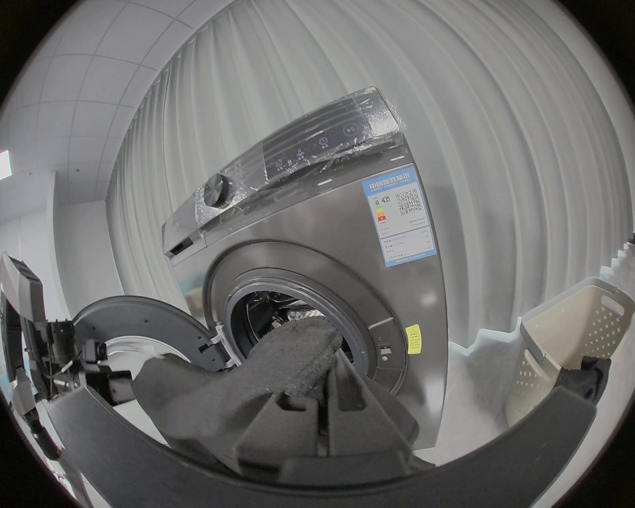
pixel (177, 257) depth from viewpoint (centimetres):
36.5
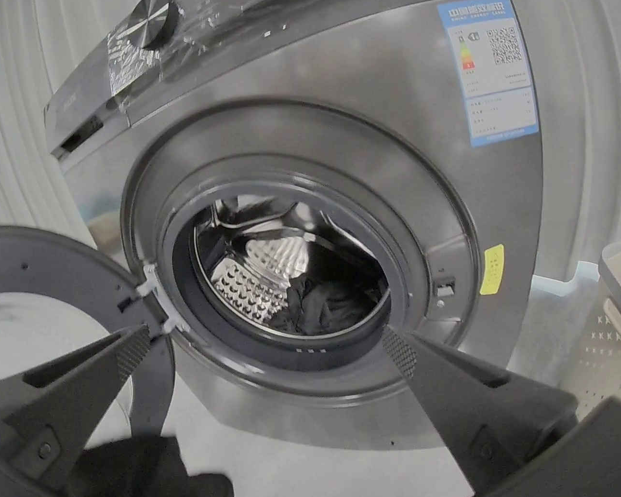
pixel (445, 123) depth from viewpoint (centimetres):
16.9
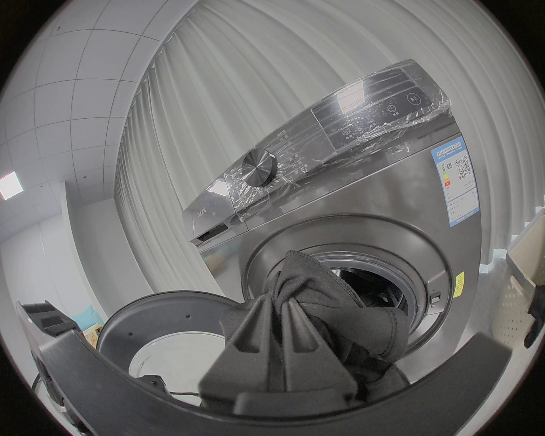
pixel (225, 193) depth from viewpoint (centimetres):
27.1
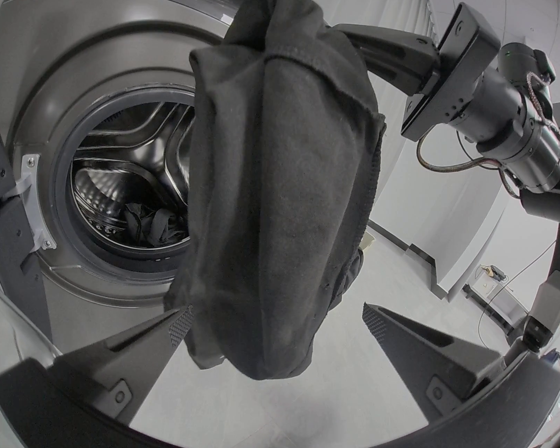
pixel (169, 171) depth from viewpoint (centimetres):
44.6
